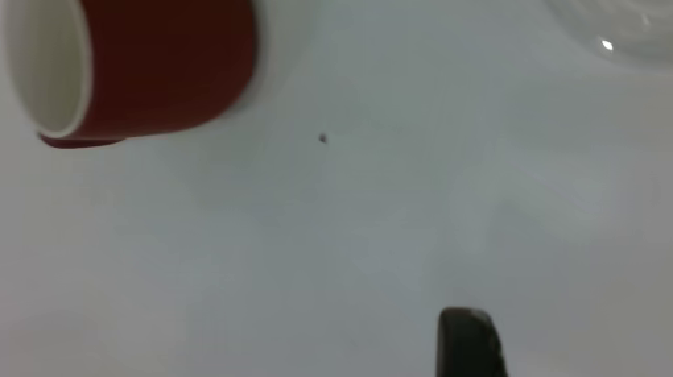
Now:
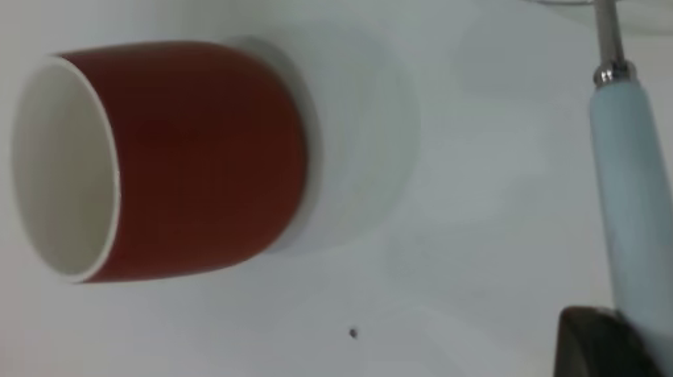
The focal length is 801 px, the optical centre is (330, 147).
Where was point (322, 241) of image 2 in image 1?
[283, 75]
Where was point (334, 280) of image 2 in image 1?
[300, 103]
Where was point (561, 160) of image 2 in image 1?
out of view
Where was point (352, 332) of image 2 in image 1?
[322, 138]
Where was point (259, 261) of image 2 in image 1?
[241, 122]
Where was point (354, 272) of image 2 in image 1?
[312, 88]
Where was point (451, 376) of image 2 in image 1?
[405, 133]
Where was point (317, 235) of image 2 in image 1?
[278, 72]
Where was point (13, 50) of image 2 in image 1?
hidden
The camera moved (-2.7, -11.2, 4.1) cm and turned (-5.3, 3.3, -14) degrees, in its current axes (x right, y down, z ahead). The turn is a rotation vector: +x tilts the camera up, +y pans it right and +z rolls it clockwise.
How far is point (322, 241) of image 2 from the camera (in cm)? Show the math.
Match in image 1: (283, 75)
Lens distortion: small
Corrected for the turn = (283, 75) rotated by (5.3, -3.3, 14) degrees = (264, -15)
Disparity in y = -15 − 241 = -256 px
Pixels from centre = -15 − 147 = -162 px
Depth = (focal length × move down − pixels from centre × move ahead) / disparity = (801 × (-11.2) − (-162) × 4.1) / (-256) = (-8971.2 − (-664.2)) / (-256) = -8307 / (-256) = 32.4 cm
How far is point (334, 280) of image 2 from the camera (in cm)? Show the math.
Match in image 1: (300, 103)
Lens distortion: small
Corrected for the turn = (300, 103) rotated by (5.3, -3.3, 14) degrees = (274, 17)
Disparity in y = 17 − 280 = -263 px
Pixels from centre = 17 − 147 = -130 px
Depth = (focal length × move down − pixels from centre × move ahead) / disparity = (801 × (-11.2) − (-130) × 4.1) / (-263) = (-8971.2 − (-533)) / (-263) = -8438.2 / (-263) = 32.1 cm
